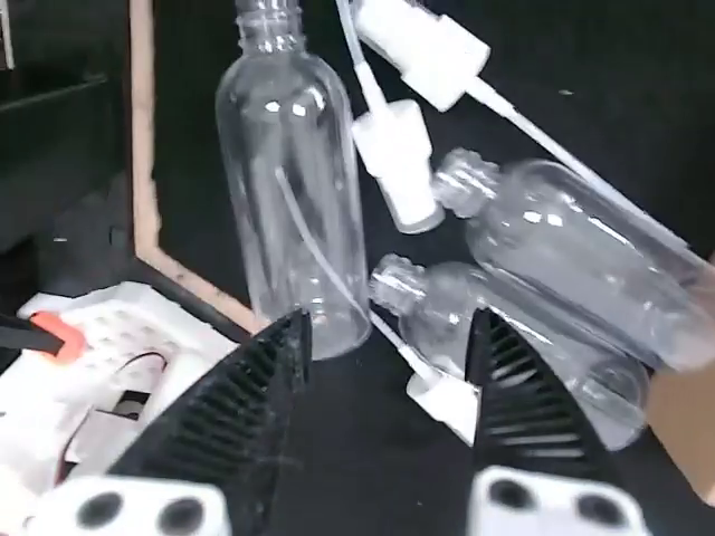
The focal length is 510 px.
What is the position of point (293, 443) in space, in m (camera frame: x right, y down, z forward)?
(-0.028, 0.087, 0.243)

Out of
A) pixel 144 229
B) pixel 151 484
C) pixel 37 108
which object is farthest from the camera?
pixel 144 229

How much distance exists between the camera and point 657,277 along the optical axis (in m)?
0.169

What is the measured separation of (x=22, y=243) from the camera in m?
0.195

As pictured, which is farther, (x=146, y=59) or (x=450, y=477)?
(x=450, y=477)

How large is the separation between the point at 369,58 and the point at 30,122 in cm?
10.2

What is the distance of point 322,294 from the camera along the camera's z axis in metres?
0.168

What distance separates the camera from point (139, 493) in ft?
0.262

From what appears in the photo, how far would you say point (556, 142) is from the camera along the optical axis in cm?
18.0

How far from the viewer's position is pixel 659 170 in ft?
0.607

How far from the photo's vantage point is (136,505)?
77 millimetres

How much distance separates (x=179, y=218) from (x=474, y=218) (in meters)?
0.110

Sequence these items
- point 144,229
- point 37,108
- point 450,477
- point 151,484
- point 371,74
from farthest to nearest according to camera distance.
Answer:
point 450,477
point 144,229
point 371,74
point 37,108
point 151,484

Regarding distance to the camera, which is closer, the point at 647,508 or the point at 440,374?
the point at 440,374

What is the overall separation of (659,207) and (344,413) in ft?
0.512

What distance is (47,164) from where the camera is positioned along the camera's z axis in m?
0.142

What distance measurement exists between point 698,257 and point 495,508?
17.1cm

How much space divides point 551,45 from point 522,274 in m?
0.076

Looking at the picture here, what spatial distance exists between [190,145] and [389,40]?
0.079m

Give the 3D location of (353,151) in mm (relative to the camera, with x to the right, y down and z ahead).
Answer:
(1, -36, 166)

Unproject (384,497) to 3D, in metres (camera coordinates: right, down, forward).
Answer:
(0.017, 0.120, 0.259)

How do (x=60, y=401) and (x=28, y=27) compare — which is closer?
(x=28, y=27)

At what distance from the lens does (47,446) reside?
0.631 ft
